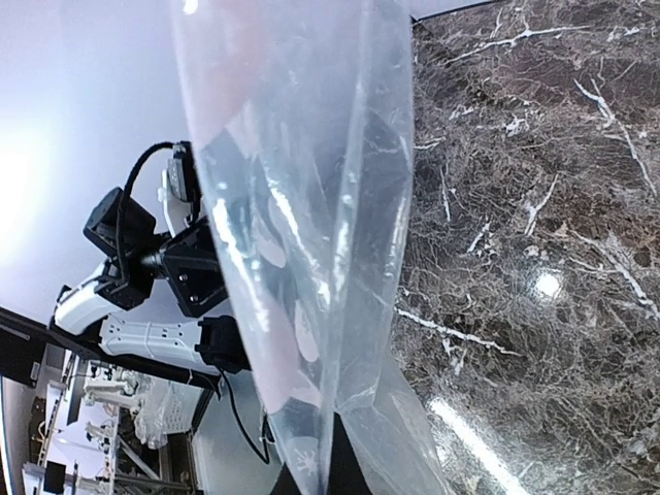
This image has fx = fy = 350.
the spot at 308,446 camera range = 7.4 centimetres.
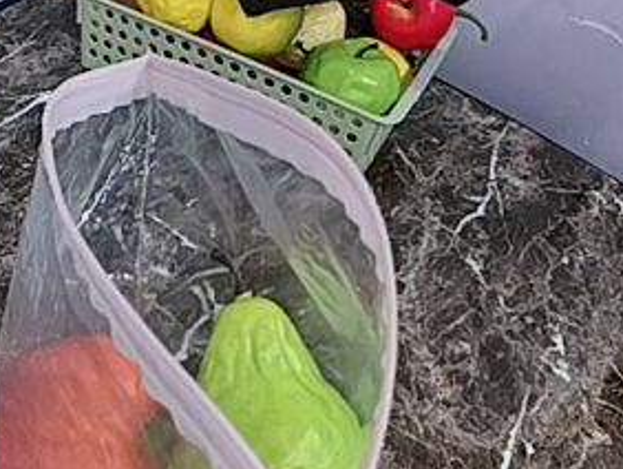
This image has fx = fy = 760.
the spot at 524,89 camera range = 81.0 centimetres.
